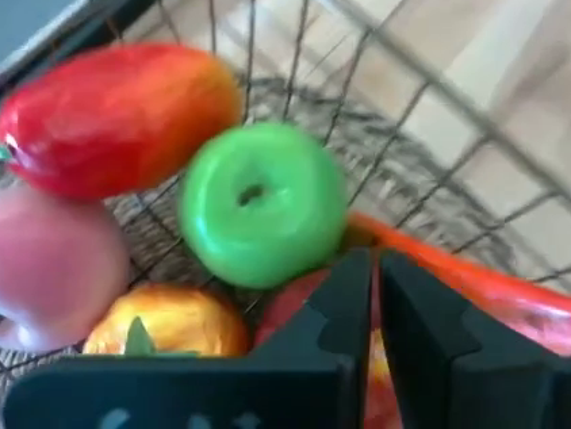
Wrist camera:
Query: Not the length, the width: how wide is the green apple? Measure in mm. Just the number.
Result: 73
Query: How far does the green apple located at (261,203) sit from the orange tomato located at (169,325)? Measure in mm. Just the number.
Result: 62
